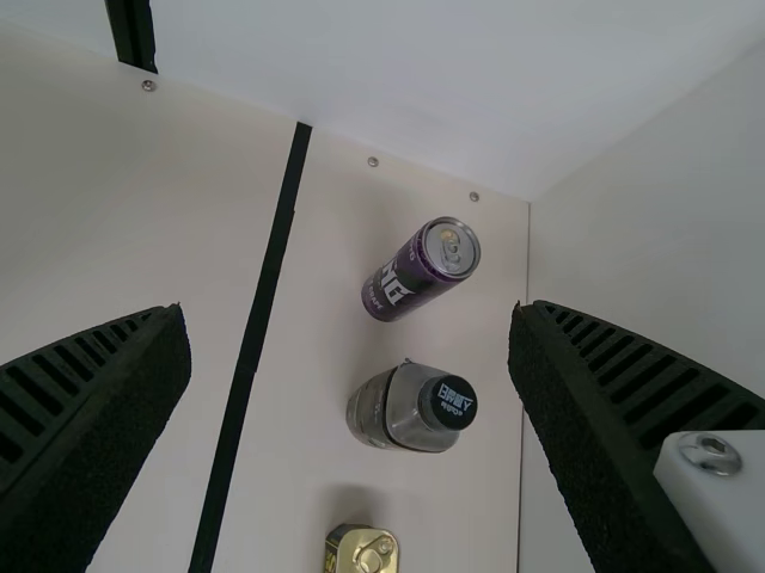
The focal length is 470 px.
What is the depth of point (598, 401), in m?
0.078
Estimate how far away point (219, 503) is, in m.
0.403
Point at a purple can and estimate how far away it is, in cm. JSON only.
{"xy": [439, 257], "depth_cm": 38.0}
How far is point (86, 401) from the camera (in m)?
0.077
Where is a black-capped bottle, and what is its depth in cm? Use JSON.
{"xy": [415, 406], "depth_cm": 34.1}
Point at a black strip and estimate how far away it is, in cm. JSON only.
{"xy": [132, 20], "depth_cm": 44.5}
